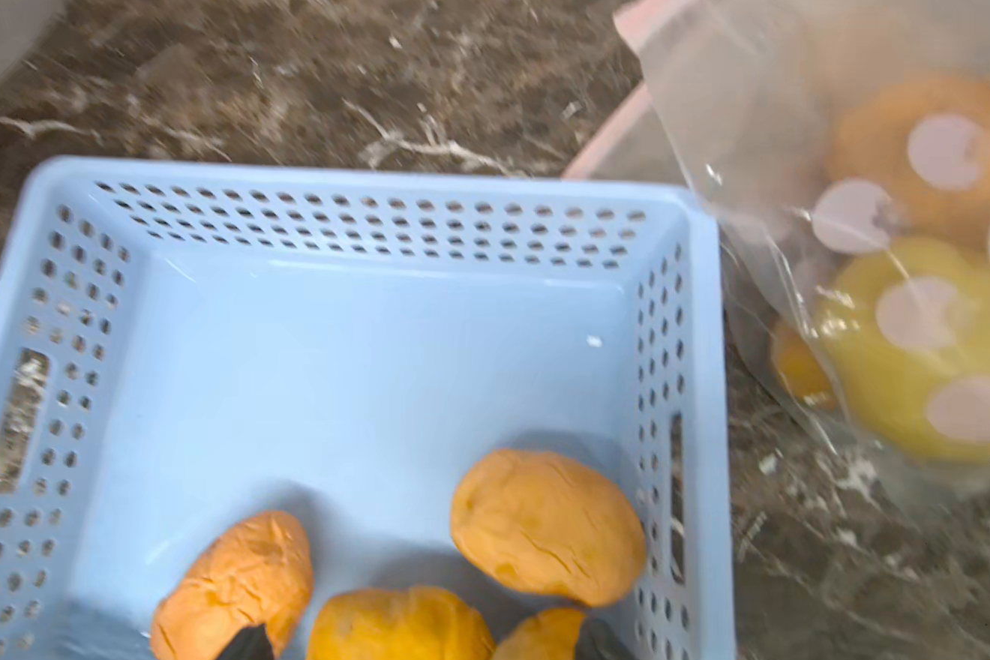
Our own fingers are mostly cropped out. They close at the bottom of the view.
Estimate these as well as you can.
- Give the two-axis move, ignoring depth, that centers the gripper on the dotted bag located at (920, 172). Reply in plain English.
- The gripper is lined up with the dotted bag once it moves 17.3cm to the right and 6.5cm up.
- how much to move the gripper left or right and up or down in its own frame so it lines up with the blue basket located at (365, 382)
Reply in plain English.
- The in-plane displacement from the gripper axis to the blue basket located at (365, 382) amounts to 3.6cm to the left and 5.7cm down.
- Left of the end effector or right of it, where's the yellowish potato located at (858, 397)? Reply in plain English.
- To grasp the yellowish potato, the jaws have to slide right.
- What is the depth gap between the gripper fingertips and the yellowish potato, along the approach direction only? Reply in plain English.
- The gripper's remaining advance to be level with the yellowish potato is 11.2cm.
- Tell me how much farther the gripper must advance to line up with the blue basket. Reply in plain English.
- The approach-axis offset between the TCP and the blue basket is 20.3cm.
